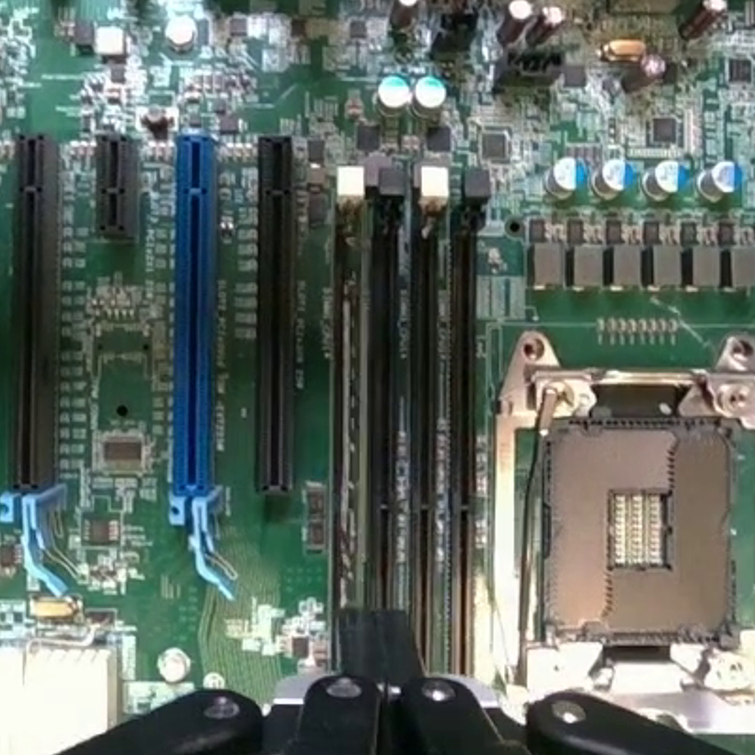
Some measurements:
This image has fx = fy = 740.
Pushing the empty processor socket rightward: does that bring it nearer the image centre?
a) yes
b) no
Answer:
b)
If your gaze crosses the photo side to side and lands on the ram later than the empty processor socket, which edge is it heading toward, left or right?
a) left
b) right
Answer:
a)
